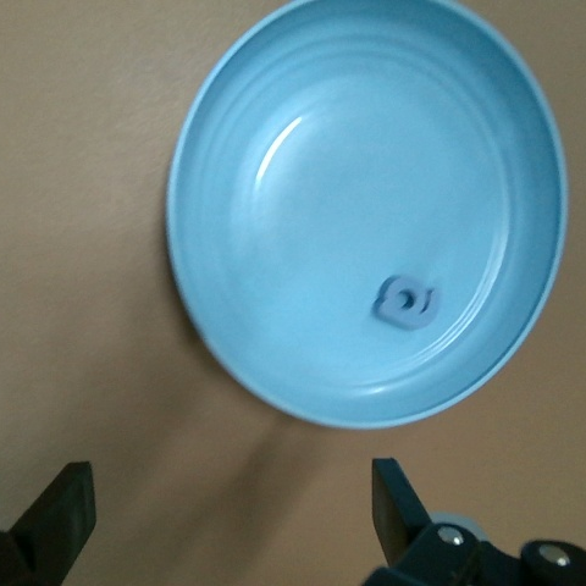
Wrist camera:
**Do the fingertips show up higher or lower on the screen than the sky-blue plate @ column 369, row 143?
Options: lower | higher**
lower

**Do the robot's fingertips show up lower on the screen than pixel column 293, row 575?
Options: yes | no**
no

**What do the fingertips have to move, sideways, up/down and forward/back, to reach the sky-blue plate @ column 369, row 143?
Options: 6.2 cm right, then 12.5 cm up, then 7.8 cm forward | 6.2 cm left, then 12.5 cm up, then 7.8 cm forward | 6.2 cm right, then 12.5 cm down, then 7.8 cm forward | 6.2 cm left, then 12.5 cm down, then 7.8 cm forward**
6.2 cm right, then 12.5 cm up, then 7.8 cm forward

